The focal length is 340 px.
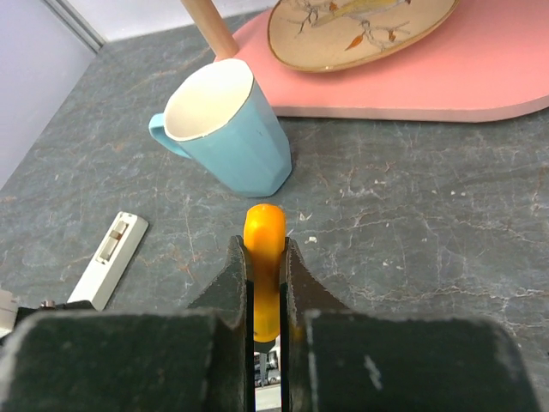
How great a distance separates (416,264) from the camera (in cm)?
24.6

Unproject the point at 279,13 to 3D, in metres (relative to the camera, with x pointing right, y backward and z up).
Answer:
(0.007, -0.386, 0.224)

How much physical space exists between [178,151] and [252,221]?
0.229 meters

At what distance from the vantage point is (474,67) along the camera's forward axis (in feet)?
0.891

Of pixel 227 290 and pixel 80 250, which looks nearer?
pixel 227 290

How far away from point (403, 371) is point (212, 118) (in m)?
0.286

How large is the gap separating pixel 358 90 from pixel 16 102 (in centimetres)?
68.2

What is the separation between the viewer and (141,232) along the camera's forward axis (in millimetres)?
374

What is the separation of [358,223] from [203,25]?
0.961ft

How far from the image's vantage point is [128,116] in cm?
52.6

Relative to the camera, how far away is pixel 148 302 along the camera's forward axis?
13.07 inches

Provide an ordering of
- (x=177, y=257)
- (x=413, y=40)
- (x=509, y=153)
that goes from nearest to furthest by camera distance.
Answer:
1. (x=509, y=153)
2. (x=413, y=40)
3. (x=177, y=257)

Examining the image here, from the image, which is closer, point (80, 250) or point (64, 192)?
point (80, 250)

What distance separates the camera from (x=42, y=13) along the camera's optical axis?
0.676m

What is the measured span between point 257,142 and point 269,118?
0.022 metres

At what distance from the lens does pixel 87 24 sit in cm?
72.7

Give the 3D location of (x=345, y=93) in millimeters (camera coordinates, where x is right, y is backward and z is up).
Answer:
(69, -317, 107)

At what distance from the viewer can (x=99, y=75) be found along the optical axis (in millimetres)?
652

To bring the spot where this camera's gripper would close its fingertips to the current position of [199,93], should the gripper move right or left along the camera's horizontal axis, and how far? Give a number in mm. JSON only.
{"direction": "left", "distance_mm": 61}

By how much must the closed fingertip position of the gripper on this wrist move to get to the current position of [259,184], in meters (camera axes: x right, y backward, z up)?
(-0.010, -0.151, 0.038)

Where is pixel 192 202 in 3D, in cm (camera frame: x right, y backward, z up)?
(-8.9, -37.3, 0.4)

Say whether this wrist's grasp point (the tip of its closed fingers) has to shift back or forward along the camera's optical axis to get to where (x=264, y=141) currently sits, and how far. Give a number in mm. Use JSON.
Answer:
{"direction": "forward", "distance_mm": 120}

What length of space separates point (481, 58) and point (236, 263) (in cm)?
27.8

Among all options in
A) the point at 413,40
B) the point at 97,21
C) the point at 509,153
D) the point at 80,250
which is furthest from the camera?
the point at 97,21

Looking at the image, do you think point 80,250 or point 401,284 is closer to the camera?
point 401,284

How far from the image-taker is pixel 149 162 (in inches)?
17.44

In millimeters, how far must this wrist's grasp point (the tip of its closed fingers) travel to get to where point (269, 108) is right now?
154
